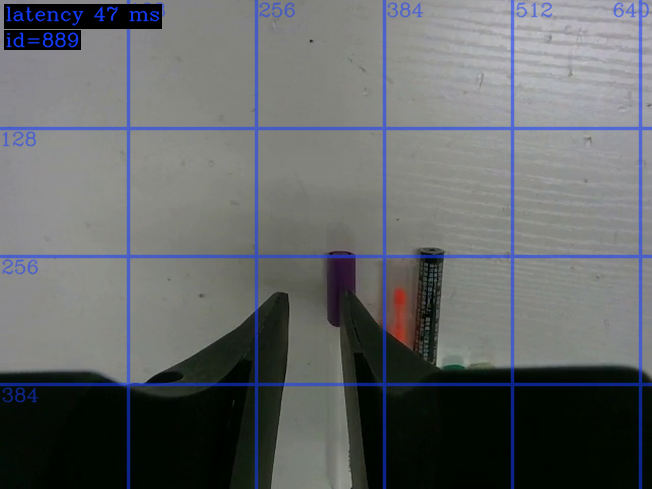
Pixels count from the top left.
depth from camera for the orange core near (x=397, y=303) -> 16.9 cm
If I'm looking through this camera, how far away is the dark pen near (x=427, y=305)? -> 16.4 cm
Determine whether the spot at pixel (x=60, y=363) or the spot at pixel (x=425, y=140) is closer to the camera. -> The spot at pixel (x=425, y=140)
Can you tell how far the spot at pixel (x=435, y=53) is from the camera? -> 14.9 cm
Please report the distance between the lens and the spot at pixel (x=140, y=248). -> 19.3 cm
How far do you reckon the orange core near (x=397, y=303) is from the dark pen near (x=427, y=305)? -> 1.2 cm
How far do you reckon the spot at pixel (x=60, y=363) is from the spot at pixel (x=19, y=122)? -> 12.7 cm
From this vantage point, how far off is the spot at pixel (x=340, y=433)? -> 19.6 cm
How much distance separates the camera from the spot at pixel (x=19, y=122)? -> 18.9 cm
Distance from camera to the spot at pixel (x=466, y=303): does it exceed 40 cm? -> No
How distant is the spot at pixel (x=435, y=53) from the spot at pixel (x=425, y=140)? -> 3.1 cm
